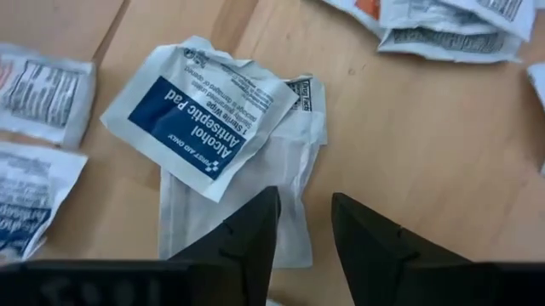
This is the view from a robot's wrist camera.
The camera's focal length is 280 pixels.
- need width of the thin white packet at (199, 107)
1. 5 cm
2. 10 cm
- 1
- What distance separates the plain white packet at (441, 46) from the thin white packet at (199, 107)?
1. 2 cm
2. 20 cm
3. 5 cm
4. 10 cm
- 4
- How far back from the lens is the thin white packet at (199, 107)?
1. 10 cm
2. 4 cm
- 1
